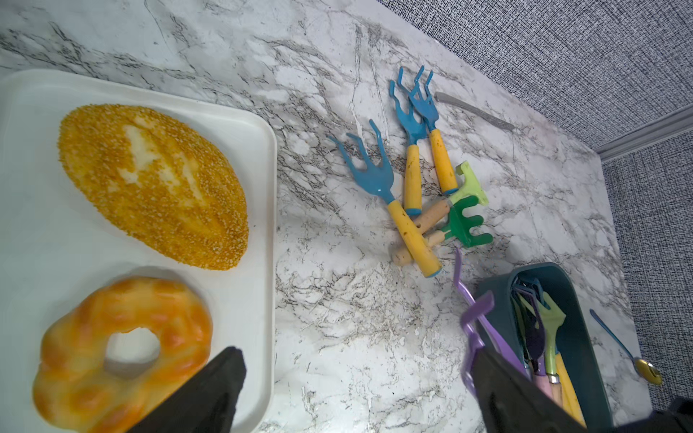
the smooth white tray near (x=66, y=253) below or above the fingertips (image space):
above
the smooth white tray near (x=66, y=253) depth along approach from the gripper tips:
99 mm
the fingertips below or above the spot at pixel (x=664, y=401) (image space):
above
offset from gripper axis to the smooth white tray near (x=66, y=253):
left by 230 mm and down by 21 mm
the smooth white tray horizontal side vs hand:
left
